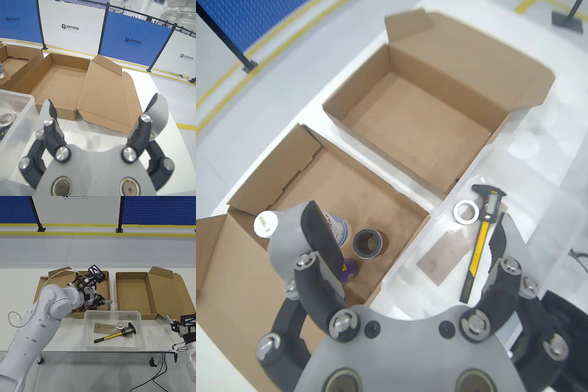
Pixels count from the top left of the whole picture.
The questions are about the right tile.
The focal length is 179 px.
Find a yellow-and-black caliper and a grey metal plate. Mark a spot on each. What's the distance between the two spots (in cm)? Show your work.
Yellow-and-black caliper: at (479, 242), depth ~ 34.4 cm
Grey metal plate: at (444, 260), depth ~ 34.8 cm
Gap across the image ~ 7.7 cm
Depth gap = 34.8 - 34.4 = 0.4 cm
Total distance = sqrt(gap across the image**2 + depth gap**2) = sqrt(7.7**2 + 0.4**2) = 7.7 cm
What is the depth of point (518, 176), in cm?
31.4
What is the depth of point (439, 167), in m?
0.387
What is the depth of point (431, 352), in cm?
5.5
